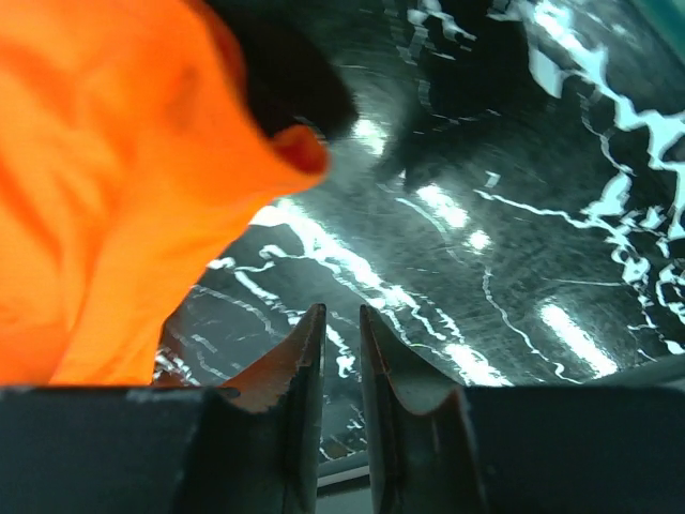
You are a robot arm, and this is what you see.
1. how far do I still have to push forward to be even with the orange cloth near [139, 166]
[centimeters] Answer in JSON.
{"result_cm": 6.1}
